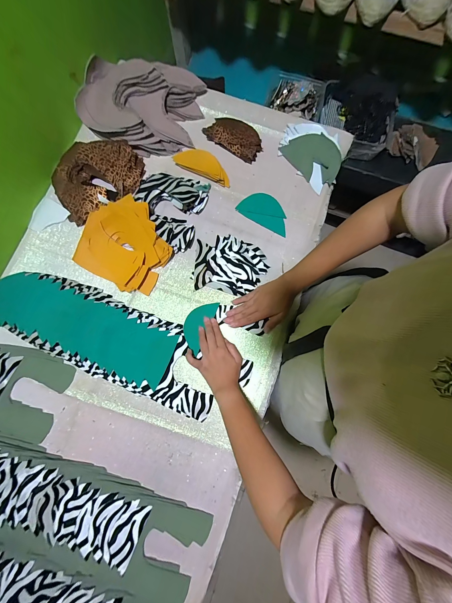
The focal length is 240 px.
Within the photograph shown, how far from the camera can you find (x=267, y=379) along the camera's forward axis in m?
0.482

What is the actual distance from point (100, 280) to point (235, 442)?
16.39 inches

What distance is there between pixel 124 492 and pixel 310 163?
2.584 feet

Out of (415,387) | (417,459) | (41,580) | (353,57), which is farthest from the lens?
(353,57)

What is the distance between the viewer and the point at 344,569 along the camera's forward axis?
0.186 meters

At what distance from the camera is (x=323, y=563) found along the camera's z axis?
0.199 m

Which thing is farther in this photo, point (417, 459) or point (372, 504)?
point (372, 504)

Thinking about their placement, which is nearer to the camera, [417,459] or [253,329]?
[417,459]

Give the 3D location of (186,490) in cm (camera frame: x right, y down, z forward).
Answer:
(-7.4, 35.4, 44.3)

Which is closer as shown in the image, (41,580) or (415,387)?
(415,387)

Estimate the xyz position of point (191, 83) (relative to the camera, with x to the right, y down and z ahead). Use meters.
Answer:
(-0.078, -0.502, 0.547)

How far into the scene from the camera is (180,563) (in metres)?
0.422

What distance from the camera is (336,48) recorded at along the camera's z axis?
782 millimetres

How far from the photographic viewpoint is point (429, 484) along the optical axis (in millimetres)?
150

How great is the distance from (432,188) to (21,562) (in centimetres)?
84.0

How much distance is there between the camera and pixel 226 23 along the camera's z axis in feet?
2.598

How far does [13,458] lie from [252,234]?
643 millimetres

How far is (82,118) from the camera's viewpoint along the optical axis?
56.0cm

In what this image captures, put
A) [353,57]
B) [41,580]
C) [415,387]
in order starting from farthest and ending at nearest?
[353,57] → [41,580] → [415,387]

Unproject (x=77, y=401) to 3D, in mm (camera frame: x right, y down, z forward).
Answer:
(-297, 202, 478)

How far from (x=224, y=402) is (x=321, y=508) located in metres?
0.208

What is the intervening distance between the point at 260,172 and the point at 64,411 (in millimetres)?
665

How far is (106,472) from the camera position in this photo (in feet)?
1.470
